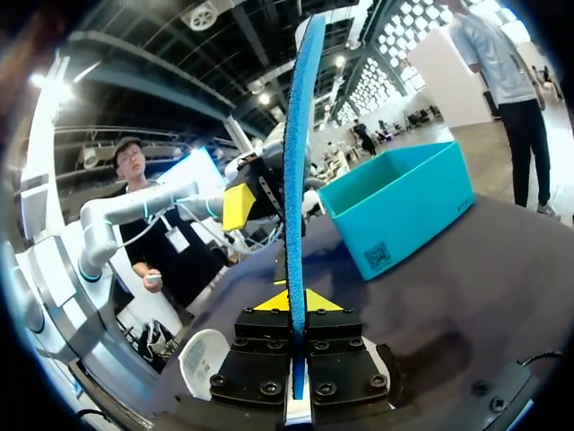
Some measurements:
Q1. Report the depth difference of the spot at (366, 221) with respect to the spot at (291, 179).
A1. Around 22.1 cm deeper.

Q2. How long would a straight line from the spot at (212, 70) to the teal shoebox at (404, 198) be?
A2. ~599.0 cm

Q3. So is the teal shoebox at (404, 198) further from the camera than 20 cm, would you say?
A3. Yes

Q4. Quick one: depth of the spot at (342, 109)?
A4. Looks like 712.3 cm.

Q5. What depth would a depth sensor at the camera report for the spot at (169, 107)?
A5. About 367.6 cm from the camera.

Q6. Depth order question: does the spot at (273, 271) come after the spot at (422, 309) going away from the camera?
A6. Yes

